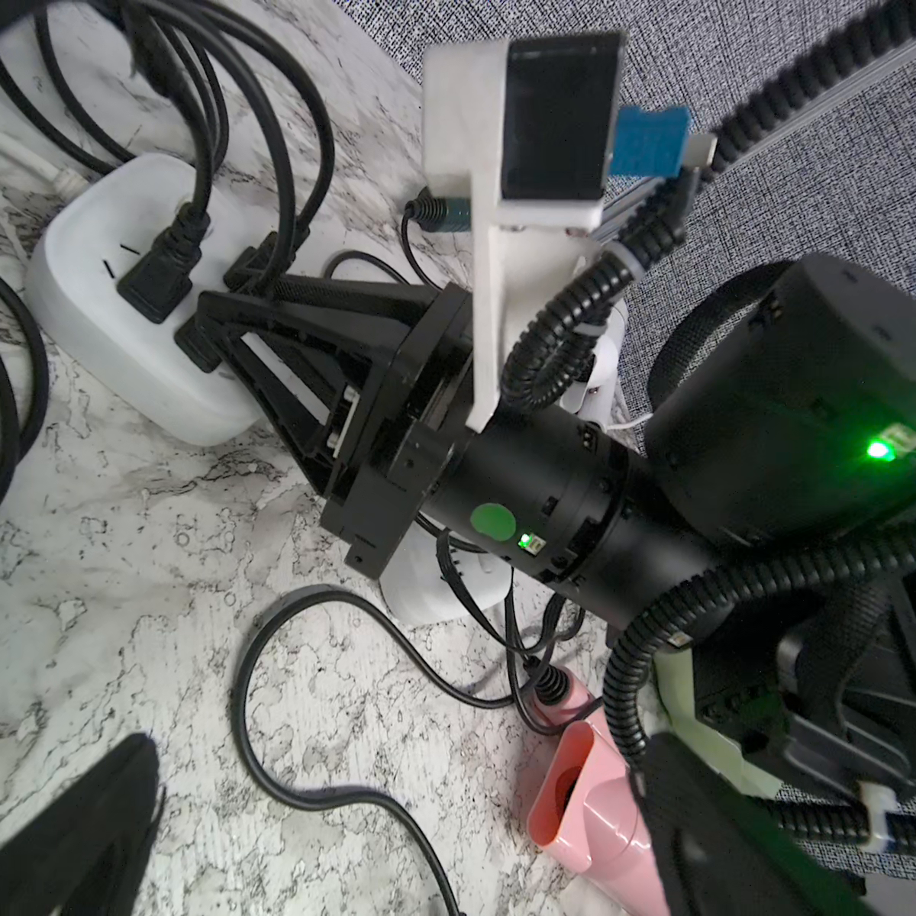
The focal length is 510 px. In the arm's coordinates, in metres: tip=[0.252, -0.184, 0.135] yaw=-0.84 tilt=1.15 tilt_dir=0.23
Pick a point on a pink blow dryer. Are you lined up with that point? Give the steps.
Pink blow dryer: at (585, 825)
Going straight down, the gripper lands at: (124, 749)
Gap right in the image ~ 0.246 m
Gap up in the image ~ -0.038 m
Image right, in the arm's axes = (cos(yaw), sin(yaw)) = (cos(-0.84), sin(-0.84)) = (0.667, -0.745)
Image up, in the arm's axes = (-sin(yaw), cos(yaw)) = (0.745, 0.667)
Move = gap right * image right + gap up * image up = 0.246 * (0.667, -0.745) + (-0.038) * (0.745, 0.667) = (0.136, -0.209) m
Goal = tip + move = (0.252, -0.184) + (0.136, -0.209) = (0.388, -0.393) m
Length of the move = sqrt(0.136**2 + (-0.209)**2) = 0.249 m
Lined up (within 0.02 m)? 0.249 >= 0.02, so no
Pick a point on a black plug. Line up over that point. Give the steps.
Black plug: at (153, 284)
Going straight down, the gripper lands at: (124, 749)
Gap right in the image ~ -0.038 m (measured in the arm's xy plane; from this camera angle, the point appears right of the landing spot)
Gap up in the image ~ 0.136 m
Image right, in the arm's axes = (cos(yaw), sin(yaw)) = (cos(-0.84), sin(-0.84)) = (0.667, -0.745)
Image up, in the arm's axes = (-sin(yaw), cos(yaw)) = (0.745, 0.667)
Move = gap right * image right + gap up * image up = -0.038 * (0.667, -0.745) + 0.136 * (0.745, 0.667) = (0.076, 0.119) m
Goal = tip + move = (0.252, -0.184) + (0.076, 0.119) = (0.328, -0.065) m
Length of the move = sqrt(0.076**2 + 0.119**2) = 0.141 m
Already lined up (within 0.02 m)? 0.141 >= 0.02, so no
